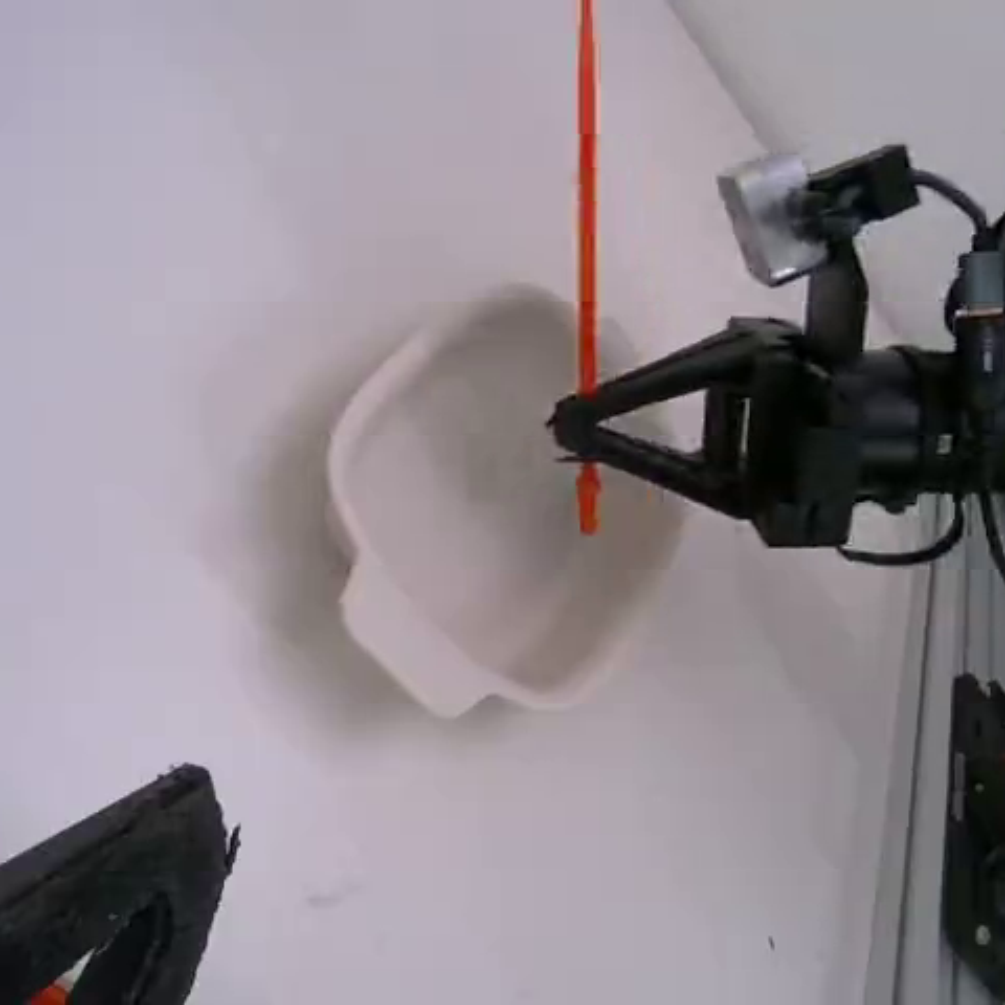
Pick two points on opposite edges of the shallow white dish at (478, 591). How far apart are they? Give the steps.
Physical size ≈ 14.9 cm
Edges: (398, 353), (582, 696)
Size in the image = √((582 - 398)² + (696 - 353)²) = 389 px
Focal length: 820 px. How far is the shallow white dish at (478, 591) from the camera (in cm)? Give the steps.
Depth = focal length · physical size / size in the image = 820 · 14.9 / 389 = 31.4 cm
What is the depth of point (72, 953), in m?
0.07
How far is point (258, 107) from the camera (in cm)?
36.1
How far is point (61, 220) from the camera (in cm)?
27.6
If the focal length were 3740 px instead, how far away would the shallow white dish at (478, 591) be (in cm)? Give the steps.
Depth = focal length · physical size / size in the image = 3740 · 14.9 / 389 = 143.3 cm
